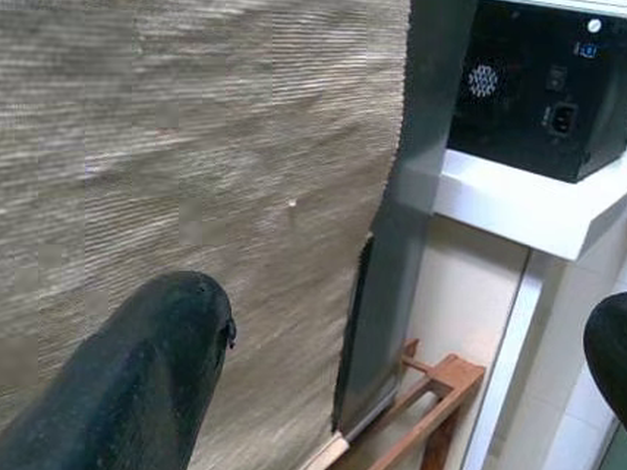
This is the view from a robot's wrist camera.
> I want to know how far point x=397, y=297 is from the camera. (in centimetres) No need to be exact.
38 centimetres.
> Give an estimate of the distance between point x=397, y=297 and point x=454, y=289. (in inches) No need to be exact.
6 inches.
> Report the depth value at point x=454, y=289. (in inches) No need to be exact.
20 inches.
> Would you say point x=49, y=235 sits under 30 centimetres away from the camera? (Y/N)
Y.
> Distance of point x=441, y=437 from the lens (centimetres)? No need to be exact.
54 centimetres.
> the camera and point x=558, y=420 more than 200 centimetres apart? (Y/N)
N.
